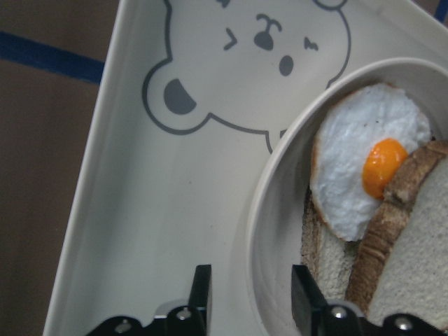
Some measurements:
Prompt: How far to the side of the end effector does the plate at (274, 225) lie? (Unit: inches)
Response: About 0.7in right.

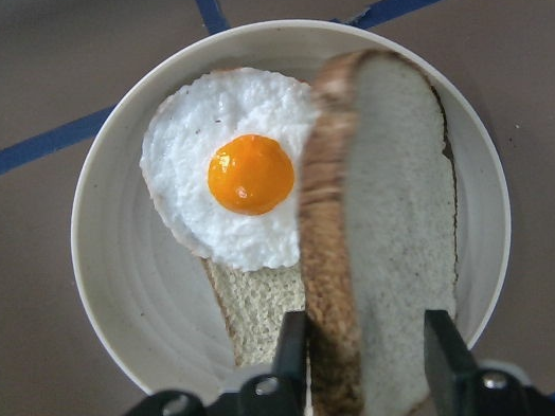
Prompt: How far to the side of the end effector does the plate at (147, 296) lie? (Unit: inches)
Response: About 3.9in left.

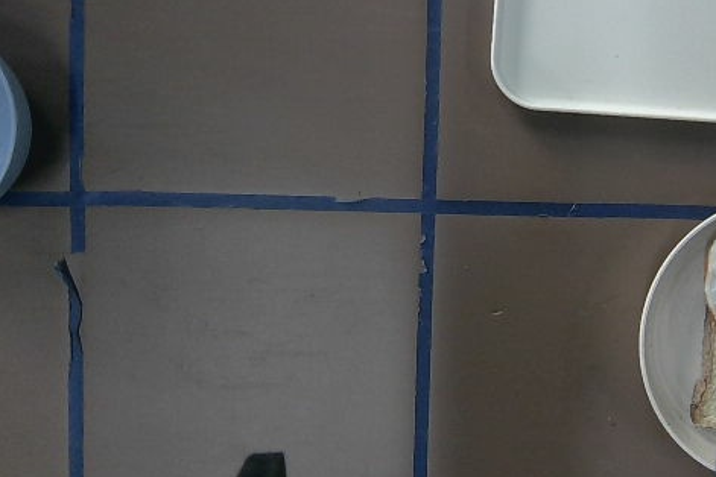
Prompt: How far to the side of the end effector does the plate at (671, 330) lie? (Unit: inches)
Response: About 5.7in right.

